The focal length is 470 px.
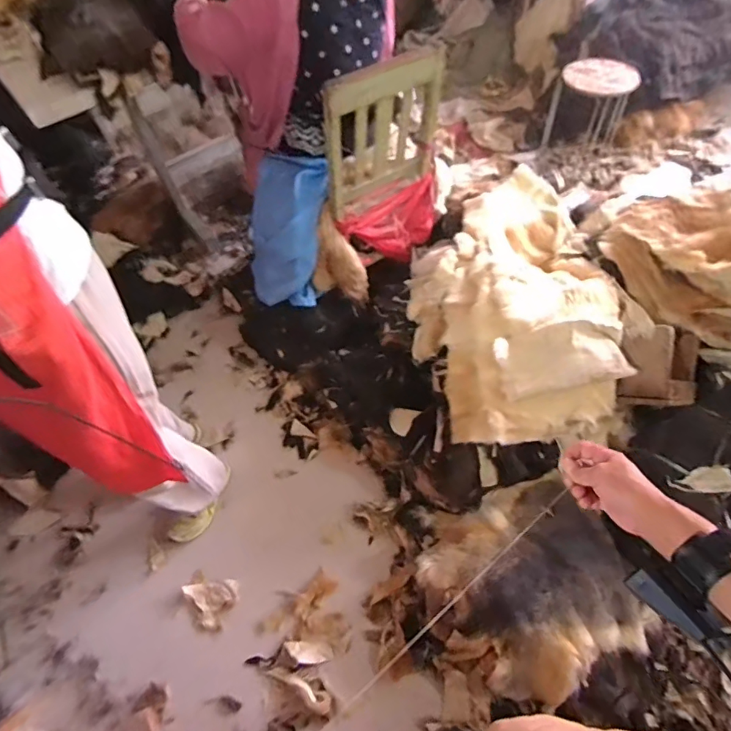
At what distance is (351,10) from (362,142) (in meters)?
0.282

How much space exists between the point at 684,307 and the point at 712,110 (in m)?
1.278

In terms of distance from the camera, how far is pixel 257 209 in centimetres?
144.5

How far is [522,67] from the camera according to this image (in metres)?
2.079

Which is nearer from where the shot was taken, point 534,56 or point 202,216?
point 202,216

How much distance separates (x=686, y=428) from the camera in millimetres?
1128

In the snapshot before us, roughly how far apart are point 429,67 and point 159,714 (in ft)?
5.275

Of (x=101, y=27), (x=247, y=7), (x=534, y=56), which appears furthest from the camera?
(x=534, y=56)

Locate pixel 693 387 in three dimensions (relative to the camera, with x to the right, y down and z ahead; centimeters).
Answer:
(81.3, 5.4, 116.3)

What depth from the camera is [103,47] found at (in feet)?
4.133

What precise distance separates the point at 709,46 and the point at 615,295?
1.396 metres

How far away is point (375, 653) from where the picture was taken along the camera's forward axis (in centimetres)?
111.9

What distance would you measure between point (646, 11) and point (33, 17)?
2076 millimetres

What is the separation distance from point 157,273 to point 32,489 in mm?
806

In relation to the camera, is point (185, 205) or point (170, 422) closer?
point (170, 422)

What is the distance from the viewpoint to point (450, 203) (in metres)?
1.538

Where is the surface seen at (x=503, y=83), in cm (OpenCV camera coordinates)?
(64.5, -132.0, 219.5)

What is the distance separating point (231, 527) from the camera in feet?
4.254

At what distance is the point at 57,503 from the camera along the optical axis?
4.379ft

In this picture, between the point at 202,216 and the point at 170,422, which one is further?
the point at 202,216

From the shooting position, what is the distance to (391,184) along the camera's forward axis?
133.3 cm

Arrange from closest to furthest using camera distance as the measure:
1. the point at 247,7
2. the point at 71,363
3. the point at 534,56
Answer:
1. the point at 71,363
2. the point at 247,7
3. the point at 534,56

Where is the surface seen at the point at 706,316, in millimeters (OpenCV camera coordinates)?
(860, -123, 1184)
